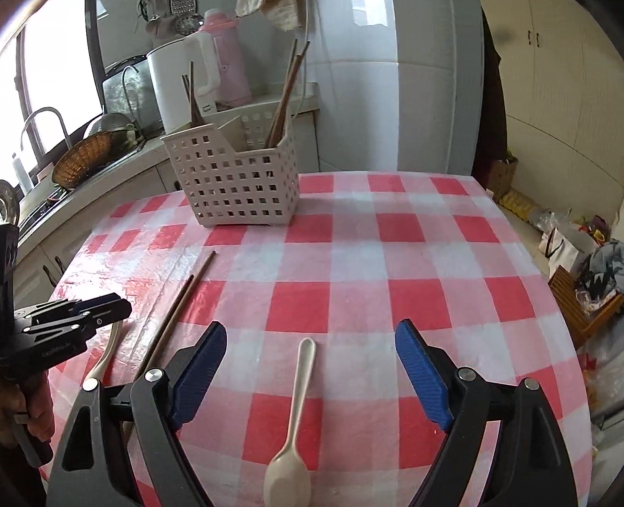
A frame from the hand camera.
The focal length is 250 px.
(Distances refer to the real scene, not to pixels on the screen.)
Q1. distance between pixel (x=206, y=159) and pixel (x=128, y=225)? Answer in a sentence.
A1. It's about 278 millimetres.

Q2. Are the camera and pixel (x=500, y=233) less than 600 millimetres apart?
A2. Yes.

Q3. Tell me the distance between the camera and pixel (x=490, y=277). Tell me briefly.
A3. 219 millimetres.

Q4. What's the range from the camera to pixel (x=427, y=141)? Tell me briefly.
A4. Depth: 458 millimetres.

